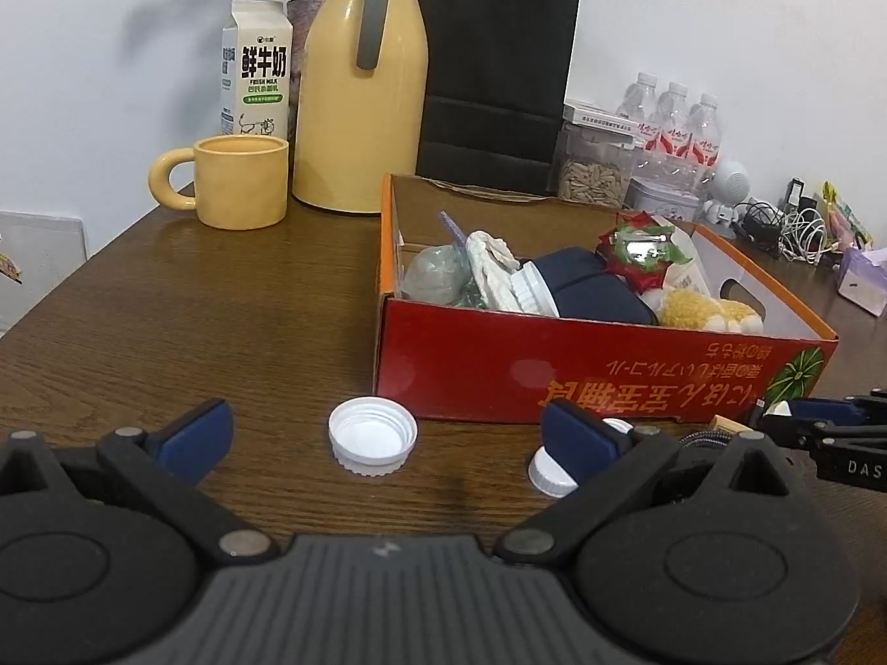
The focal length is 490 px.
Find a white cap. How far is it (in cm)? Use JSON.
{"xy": [372, 435], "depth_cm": 21.9}
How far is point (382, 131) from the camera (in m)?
0.492
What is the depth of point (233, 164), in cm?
42.4
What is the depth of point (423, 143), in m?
0.631
